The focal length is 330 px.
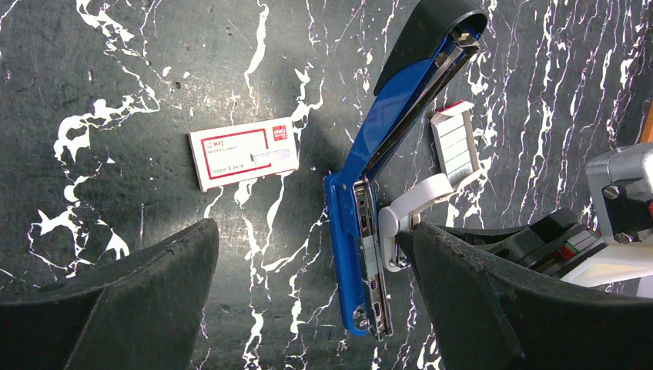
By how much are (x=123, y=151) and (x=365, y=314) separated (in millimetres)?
221

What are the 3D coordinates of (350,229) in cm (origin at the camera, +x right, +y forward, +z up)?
(2.4, 26.3, -3.2)

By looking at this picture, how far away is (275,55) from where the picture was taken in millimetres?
237

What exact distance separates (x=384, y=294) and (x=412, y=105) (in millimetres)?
167

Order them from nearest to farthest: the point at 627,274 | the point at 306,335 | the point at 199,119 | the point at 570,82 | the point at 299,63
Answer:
the point at 627,274
the point at 199,119
the point at 299,63
the point at 306,335
the point at 570,82

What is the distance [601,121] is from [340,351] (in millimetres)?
468

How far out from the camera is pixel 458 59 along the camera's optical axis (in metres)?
0.153

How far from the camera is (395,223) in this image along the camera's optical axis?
280mm

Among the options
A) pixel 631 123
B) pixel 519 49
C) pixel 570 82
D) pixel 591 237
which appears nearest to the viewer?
pixel 591 237

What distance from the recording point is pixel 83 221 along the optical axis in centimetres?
19.9

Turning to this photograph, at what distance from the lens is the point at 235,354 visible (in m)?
0.258

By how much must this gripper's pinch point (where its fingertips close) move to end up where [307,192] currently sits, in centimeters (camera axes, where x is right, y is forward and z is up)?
(-0.8, 11.6, 1.4)

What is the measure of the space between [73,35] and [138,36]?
3.2 centimetres

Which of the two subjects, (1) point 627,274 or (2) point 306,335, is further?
(2) point 306,335

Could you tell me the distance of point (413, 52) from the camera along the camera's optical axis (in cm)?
15.9

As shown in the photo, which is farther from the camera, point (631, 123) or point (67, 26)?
point (631, 123)

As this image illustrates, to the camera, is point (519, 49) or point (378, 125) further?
point (519, 49)

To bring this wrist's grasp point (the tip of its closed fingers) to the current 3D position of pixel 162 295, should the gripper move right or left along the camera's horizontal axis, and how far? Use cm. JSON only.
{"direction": "left", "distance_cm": 4.4}

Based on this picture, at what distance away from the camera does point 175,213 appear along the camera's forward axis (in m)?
0.222

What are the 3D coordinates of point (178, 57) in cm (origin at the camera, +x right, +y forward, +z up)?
(-9.0, 20.9, 8.2)

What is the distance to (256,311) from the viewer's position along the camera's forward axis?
0.260 metres

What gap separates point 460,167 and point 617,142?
0.337 metres

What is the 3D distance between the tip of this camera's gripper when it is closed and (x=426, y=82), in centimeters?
9.0

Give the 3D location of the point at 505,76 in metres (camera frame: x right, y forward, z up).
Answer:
(0.197, 0.351, 0.119)

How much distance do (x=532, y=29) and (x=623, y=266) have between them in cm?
31.6

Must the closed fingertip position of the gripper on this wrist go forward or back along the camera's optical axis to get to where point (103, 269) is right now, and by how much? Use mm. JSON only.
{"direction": "back", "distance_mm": 60}

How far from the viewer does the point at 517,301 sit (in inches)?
2.82
